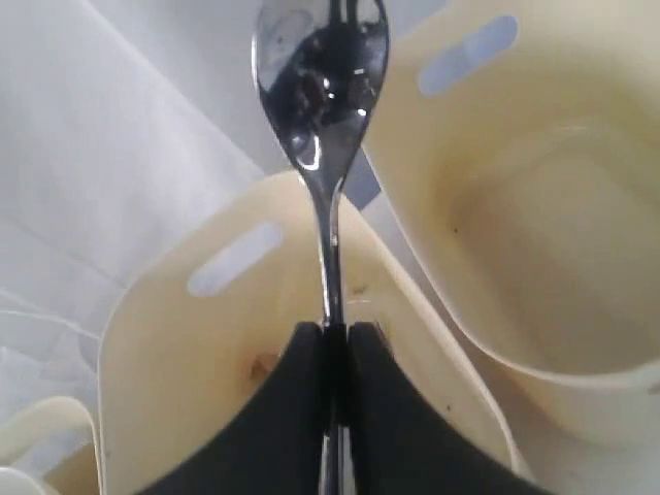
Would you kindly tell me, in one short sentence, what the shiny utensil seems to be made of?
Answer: It seems to be made of metal.
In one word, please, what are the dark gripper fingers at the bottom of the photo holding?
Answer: Spoon
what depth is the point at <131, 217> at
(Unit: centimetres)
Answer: 45.0
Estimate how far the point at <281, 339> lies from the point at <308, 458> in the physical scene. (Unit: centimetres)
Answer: 35.7
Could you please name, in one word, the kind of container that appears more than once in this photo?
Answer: Bins
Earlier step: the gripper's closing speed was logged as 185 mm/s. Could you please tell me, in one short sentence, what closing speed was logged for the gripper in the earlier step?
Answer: The logged closing speed was 185 mm/s.
